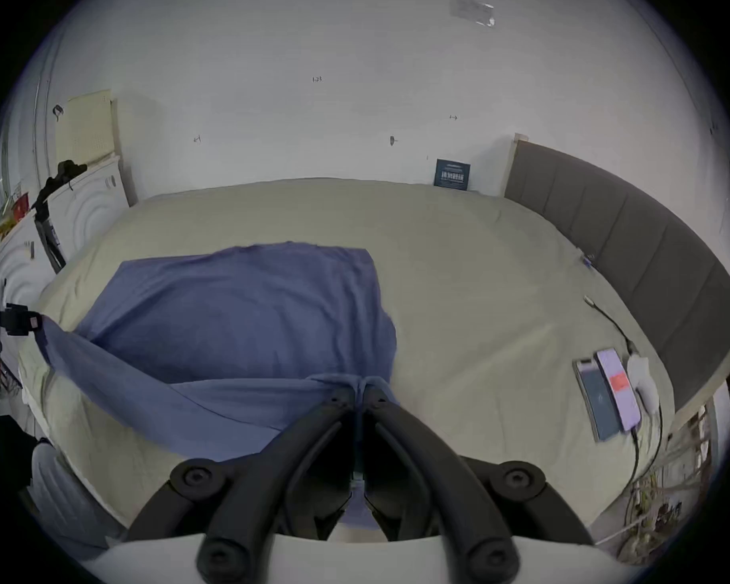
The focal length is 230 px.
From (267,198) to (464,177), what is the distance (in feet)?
2.924

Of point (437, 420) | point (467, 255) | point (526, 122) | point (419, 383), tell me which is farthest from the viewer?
point (526, 122)

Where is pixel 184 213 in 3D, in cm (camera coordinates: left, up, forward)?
(65.4, 28.2, 61.6)

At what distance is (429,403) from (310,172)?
1030 mm

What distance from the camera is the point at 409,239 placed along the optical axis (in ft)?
1.579

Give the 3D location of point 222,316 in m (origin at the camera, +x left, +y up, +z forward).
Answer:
(0.182, -0.032, 0.252)

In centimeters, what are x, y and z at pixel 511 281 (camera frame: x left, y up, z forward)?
(-28.5, 1.9, 38.4)

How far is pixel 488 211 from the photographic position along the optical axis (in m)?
0.666

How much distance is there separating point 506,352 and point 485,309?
0.082 m

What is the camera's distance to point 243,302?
27.0 centimetres

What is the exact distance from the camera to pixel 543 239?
0.522 metres

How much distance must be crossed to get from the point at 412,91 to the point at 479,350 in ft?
3.354

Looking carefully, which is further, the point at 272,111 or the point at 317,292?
the point at 272,111

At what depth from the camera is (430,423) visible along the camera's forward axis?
0.692 feet

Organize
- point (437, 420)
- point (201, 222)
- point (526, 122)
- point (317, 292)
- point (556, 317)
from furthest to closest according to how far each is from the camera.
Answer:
point (526, 122) → point (201, 222) → point (556, 317) → point (317, 292) → point (437, 420)

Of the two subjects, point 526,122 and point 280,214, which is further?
point 526,122

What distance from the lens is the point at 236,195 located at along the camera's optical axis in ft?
2.424

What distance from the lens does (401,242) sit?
46.8cm

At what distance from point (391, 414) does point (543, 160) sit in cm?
103.0

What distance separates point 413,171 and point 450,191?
0.214 meters

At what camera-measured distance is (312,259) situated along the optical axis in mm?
328

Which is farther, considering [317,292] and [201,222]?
[201,222]

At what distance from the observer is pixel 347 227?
0.511m
